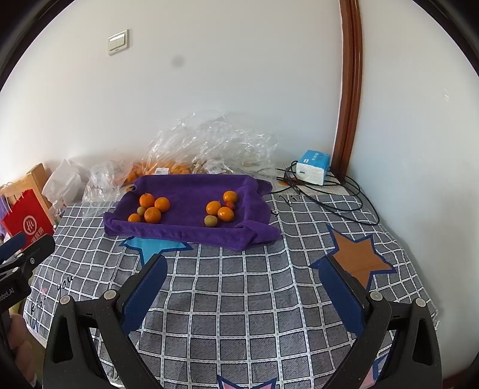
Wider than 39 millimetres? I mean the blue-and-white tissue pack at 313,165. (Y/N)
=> Y.
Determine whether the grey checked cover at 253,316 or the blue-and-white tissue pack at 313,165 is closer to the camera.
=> grey checked cover
